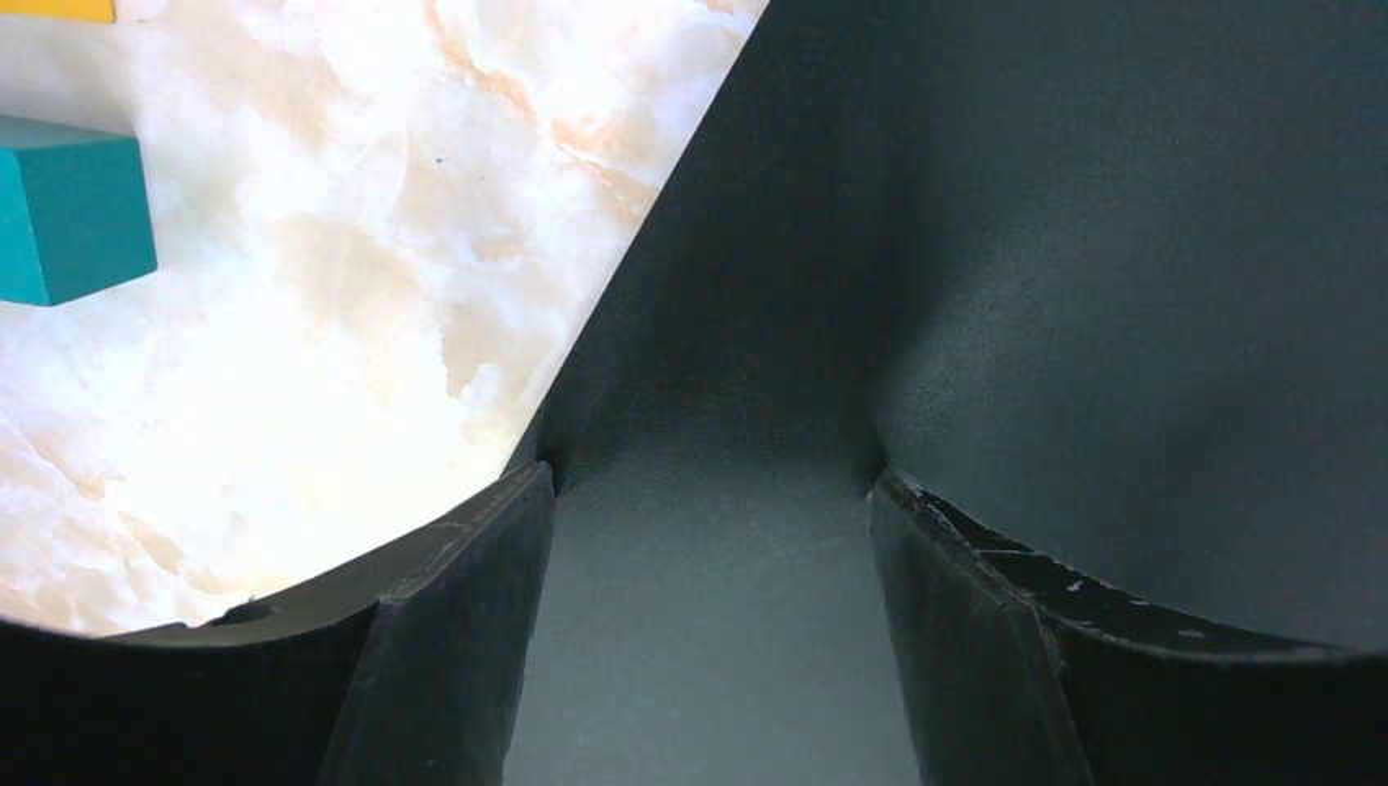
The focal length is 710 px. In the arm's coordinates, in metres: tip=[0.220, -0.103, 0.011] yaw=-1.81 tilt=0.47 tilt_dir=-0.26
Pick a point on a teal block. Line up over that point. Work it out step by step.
Teal block: pixel (66, 203)
Where the gripper would land: (705, 471)
Error right in the picture ≈ -0.104 m
Error up in the picture ≈ 0.060 m
Picture right, in the arm's axes = (cos(yaw), sin(yaw)) = (cos(-1.81), sin(-1.81)) = (-0.237, -0.972)
Picture up, in the arm's axes = (-sin(yaw), cos(yaw)) = (0.972, -0.237)
Move = error right × picture right + error up × picture up = -0.104 × (-0.237, -0.972) + 0.060 × (0.972, -0.237) = (0.083, 0.087) m
Goal = tip + move = (0.220, -0.103) + (0.083, 0.087) = (0.303, -0.016) m
Length of the move = √(0.083² + 0.087²) = 0.120 m
Lined up already (within 0.02 m)? 0.120 ≥ 0.02, so no
